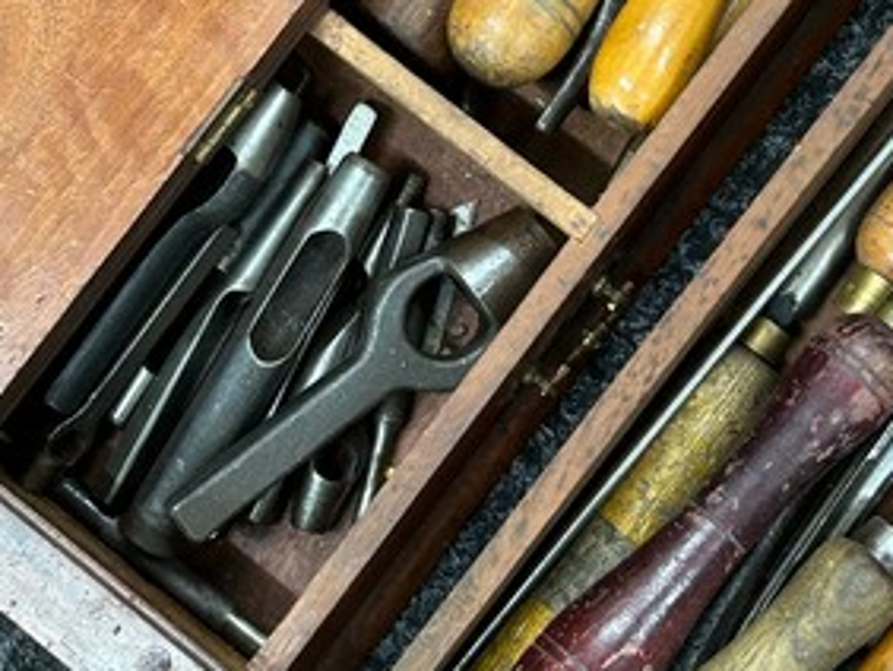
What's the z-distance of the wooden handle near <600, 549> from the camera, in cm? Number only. 105
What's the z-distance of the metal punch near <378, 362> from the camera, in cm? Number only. 105
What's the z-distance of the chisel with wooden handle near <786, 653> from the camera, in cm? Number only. 100
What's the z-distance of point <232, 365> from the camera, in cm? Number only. 107
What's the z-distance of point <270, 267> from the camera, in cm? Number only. 108
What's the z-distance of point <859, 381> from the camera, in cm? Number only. 101
